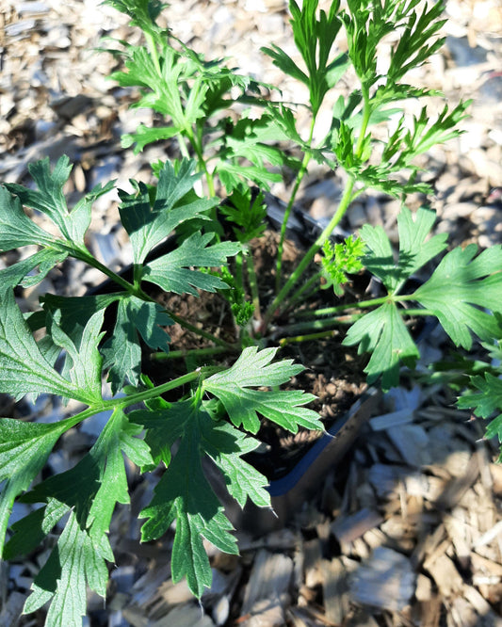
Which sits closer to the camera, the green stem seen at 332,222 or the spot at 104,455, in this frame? spot at 104,455
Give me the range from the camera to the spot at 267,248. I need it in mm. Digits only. 424
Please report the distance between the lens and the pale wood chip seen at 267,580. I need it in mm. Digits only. 387
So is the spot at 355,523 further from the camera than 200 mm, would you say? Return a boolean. True
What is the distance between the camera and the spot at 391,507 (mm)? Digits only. 401
